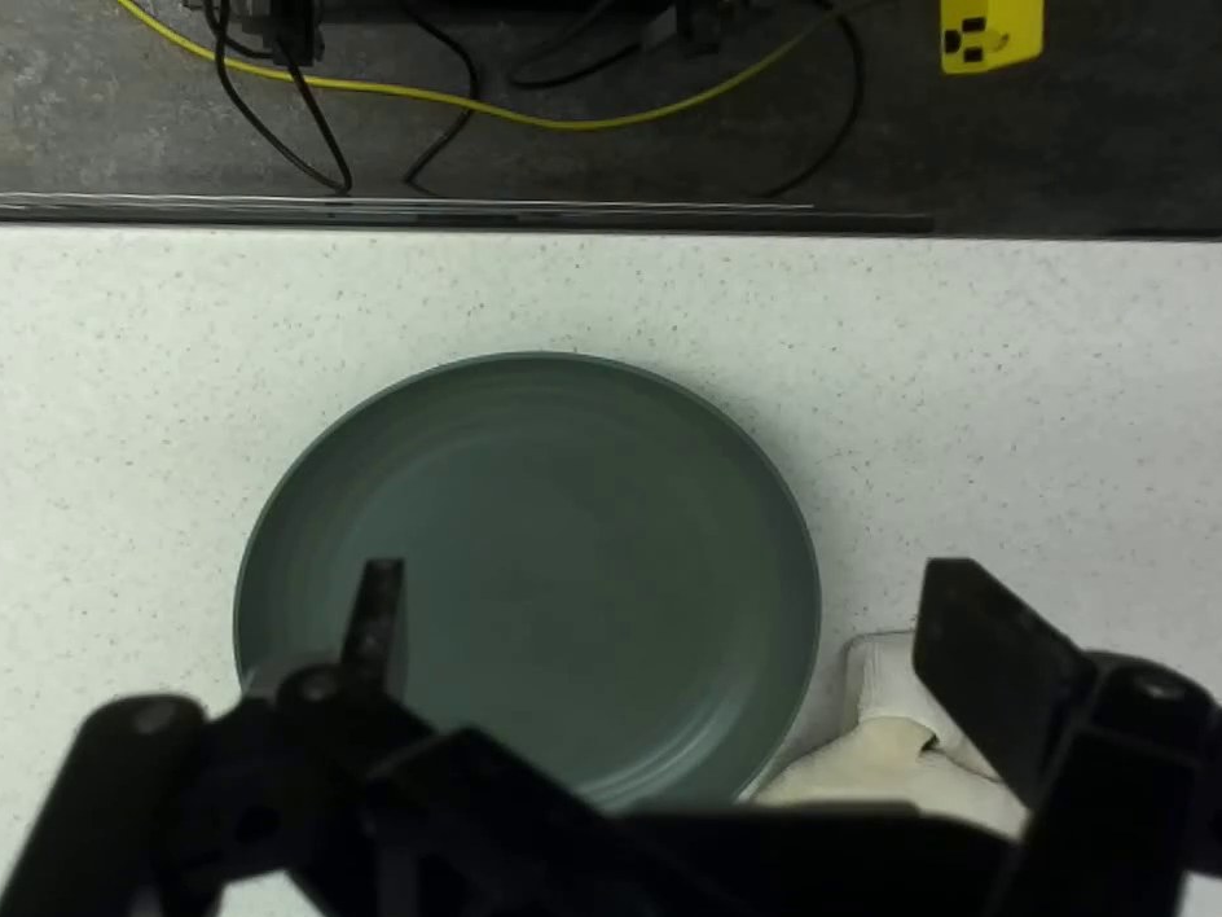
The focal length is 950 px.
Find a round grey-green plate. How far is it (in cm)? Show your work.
Location: (581, 509)
Opposite edges: (292, 468), (812, 658)
Apparent size = sqrt((812 - 292)^2 + (658 - 468)^2) = 554 px
True size ≈ 24.4 cm
Distance = focal length * true size / apparent size = 950 * 24.4 / 554 = 41.8 cm
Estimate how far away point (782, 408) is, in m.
0.41
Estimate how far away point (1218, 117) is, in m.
1.21
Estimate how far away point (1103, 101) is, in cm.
120.0
